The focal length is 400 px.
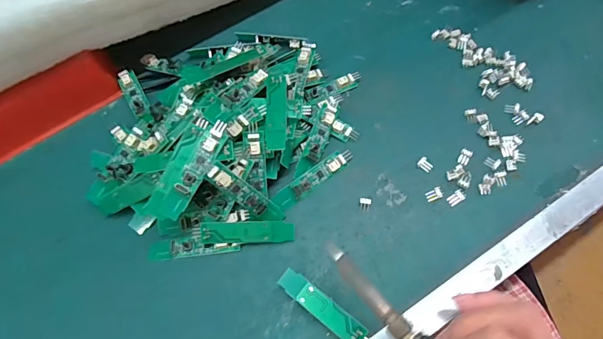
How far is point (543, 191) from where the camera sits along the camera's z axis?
0.916ft

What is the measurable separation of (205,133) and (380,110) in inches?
5.42

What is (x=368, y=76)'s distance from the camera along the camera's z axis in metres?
0.33

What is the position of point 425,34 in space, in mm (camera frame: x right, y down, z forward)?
(107, -117, 346)

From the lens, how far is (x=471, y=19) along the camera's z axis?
1.133 ft

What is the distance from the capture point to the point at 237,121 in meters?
0.27

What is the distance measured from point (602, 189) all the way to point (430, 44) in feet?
0.56

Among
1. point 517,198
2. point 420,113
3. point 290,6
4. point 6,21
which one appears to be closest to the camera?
point 6,21

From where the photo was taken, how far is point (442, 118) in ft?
1.02

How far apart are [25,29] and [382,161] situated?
0.25 metres

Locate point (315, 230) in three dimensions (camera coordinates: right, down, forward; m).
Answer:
(0.010, 0.043, 0.281)

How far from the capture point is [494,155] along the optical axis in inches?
11.49

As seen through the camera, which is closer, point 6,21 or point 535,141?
point 6,21

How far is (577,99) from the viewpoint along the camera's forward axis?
310 millimetres

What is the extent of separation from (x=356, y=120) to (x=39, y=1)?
22.1cm

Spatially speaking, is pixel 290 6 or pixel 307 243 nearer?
pixel 307 243

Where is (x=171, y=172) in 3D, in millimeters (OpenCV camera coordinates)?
(-82, 2, 258)

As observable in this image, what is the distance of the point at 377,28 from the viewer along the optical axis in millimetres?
351

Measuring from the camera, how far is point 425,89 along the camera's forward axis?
1.064 feet

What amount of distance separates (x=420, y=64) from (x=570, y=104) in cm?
12.0

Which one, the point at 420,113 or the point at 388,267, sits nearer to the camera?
the point at 388,267

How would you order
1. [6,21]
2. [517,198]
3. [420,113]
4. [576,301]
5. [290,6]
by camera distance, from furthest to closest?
[576,301] > [290,6] > [420,113] > [517,198] > [6,21]

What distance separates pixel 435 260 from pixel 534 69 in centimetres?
18.3
